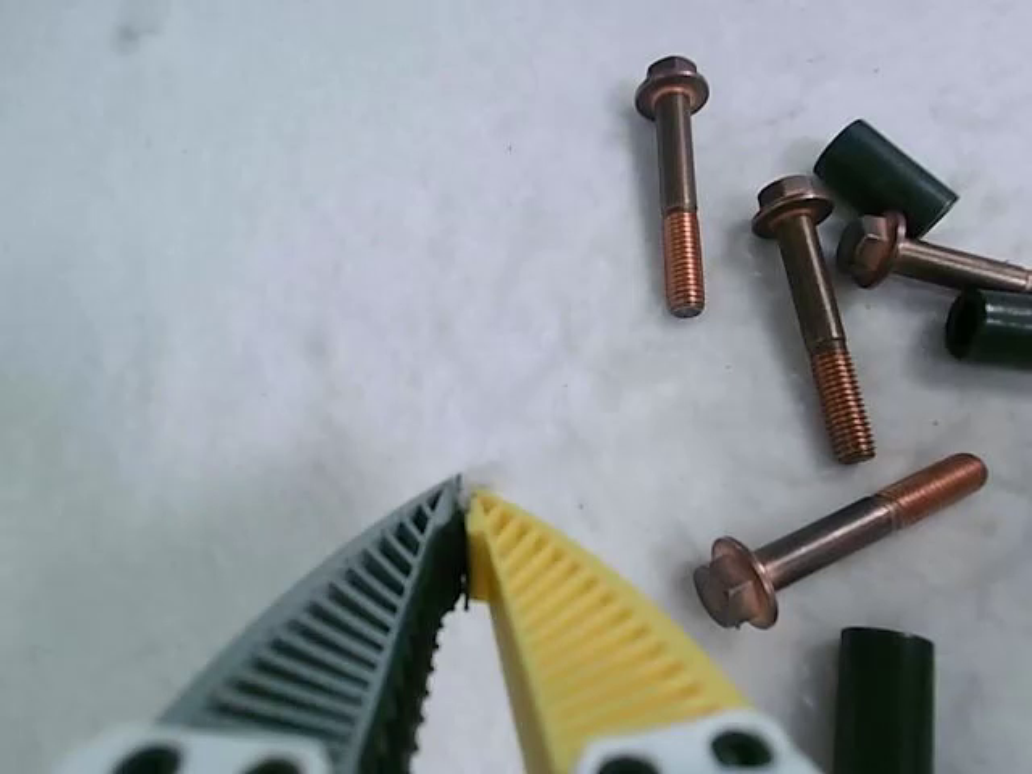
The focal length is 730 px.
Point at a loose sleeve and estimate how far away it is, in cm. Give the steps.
Pixel: (992, 323)
Edge pixels: (988, 291), (988, 363)
Size in the image = 363 − 291 = 72 px
Physical size ≈ 1.7 cm
Depth = focal length × physical size ÷ size in the image = 730 × 1.7 ÷ 72 = 17.2 cm
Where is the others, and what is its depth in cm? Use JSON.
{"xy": [678, 184], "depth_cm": 18.3}
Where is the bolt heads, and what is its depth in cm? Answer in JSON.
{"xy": [873, 252], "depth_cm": 17.6}
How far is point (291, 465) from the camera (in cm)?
16.2
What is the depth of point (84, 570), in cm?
15.3
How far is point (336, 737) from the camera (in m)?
0.076
